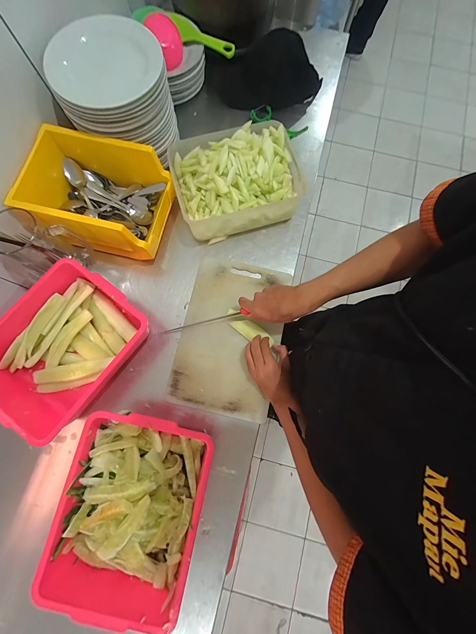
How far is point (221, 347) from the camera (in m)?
0.558
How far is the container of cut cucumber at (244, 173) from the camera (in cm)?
60.4
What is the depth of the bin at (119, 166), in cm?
55.9
